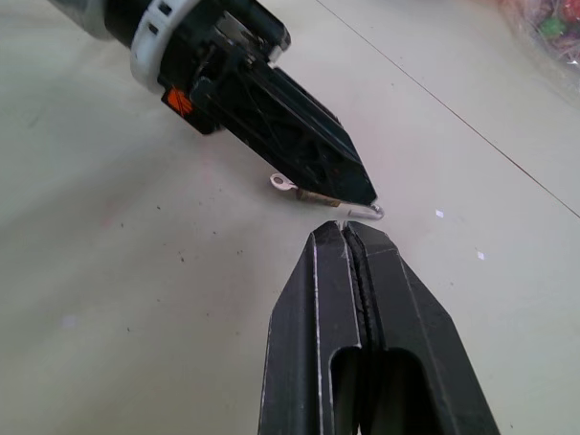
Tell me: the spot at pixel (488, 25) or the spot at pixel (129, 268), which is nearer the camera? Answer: The spot at pixel (129, 268)
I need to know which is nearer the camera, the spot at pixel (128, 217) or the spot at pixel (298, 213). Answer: The spot at pixel (128, 217)
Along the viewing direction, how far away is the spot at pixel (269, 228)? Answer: 19.3 cm
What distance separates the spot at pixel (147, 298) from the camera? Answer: 15.8 cm
